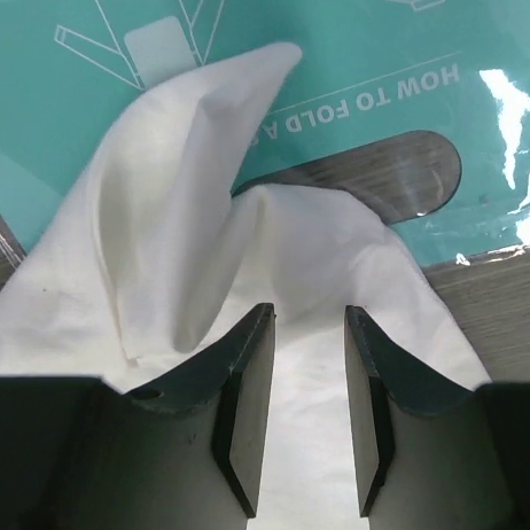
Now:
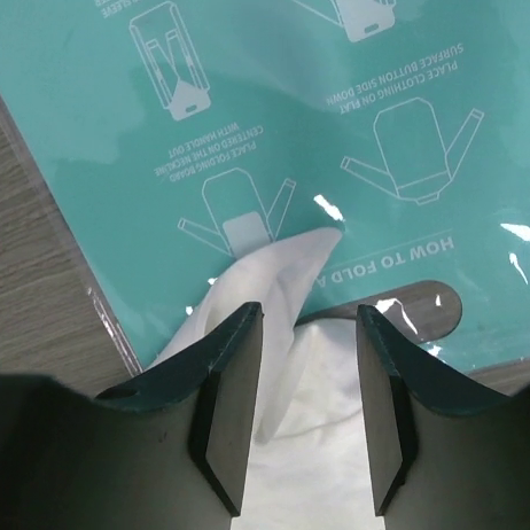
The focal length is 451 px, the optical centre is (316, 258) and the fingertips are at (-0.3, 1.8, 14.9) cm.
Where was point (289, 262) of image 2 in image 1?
[224, 100]
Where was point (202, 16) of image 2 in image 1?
out of view
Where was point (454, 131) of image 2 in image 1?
out of view
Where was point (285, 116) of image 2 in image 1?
out of view
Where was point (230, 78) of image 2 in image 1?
out of view
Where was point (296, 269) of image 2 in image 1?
[234, 110]
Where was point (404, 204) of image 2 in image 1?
[394, 9]
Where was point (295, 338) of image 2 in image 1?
[232, 210]
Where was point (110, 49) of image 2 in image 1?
out of view
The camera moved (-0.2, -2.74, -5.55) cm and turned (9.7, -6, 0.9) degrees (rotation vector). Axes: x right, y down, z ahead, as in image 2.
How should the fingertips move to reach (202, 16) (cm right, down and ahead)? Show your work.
Match in image 1: out of view, so can't triangulate
Depth ≈ 18.2 cm
Right of the camera = (x - centre x) × depth / focal length = (202 - 316) × 18.2 / 451 = -4.6 cm
Down from the camera = (y - centre y) × depth / focal length = (16 - 258) × 18.2 / 451 = -9.8 cm
Offset = (right, down, depth) - fingertips = (-4.6, -9.8, 18.2) - (-0.3, 1.8, 14.9) = (-4.3, -11.6, 3.3) cm
Between the fingers? no
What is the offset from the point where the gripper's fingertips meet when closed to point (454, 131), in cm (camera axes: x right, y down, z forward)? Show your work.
Match in image 1: out of view, so can't triangulate
Depth ≈ 18.2 cm
Right of the camera = (x - centre x) × depth / focal length = (454 - 316) × 18.2 / 451 = 5.6 cm
Down from the camera = (y - centre y) × depth / focal length = (131 - 258) × 18.2 / 451 = -5.1 cm
Offset = (right, down, depth) - fingertips = (5.6, -5.1, 18.2) - (-0.3, 1.8, 14.9) = (5.9, -6.9, 3.3) cm
Between the fingers? no
